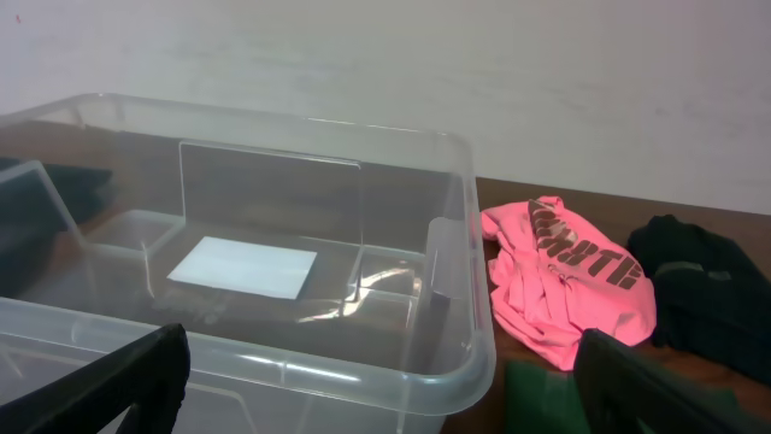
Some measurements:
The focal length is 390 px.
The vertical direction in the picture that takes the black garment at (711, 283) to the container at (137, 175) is up.
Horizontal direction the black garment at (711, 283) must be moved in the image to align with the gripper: left.
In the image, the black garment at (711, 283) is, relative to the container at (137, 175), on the right.
